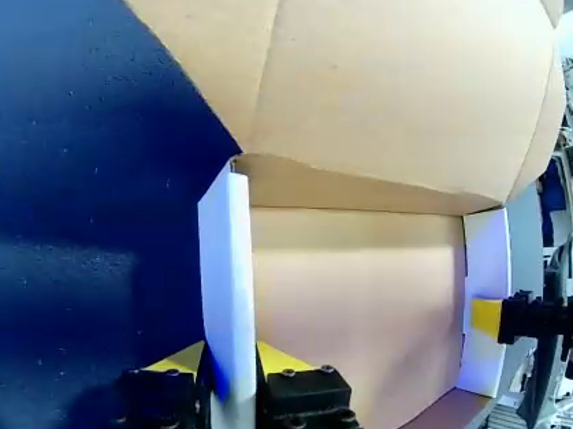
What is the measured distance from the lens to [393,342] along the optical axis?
141 mm

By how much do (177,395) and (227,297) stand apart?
3.2 cm

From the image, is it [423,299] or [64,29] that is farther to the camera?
[423,299]

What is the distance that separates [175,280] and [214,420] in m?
0.056

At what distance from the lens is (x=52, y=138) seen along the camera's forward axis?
8.0 cm

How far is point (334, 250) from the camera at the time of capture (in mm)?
131

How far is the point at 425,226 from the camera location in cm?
16.4

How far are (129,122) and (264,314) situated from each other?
0.309 feet

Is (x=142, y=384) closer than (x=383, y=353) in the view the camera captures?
Yes

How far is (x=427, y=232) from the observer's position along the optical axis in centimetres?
16.4

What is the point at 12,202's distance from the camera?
6.9cm

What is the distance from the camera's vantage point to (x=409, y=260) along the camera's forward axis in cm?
15.3

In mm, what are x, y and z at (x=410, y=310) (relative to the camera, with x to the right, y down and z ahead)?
(74, 53, 150)

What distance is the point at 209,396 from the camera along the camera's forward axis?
0.083 m

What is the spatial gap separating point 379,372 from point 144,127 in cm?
16.4

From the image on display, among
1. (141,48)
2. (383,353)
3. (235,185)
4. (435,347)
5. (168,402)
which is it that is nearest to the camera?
(168,402)

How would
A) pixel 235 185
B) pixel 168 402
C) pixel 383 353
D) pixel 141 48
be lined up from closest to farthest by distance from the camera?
pixel 168 402, pixel 235 185, pixel 141 48, pixel 383 353

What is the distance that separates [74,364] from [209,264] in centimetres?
6.4

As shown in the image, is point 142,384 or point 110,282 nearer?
point 142,384

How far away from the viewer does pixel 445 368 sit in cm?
16.3

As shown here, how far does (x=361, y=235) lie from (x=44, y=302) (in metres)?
0.140

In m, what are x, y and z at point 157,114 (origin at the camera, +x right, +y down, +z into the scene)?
(-0.049, -0.041, 0.102)

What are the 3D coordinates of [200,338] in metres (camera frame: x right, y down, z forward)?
(-0.031, 0.046, 0.096)
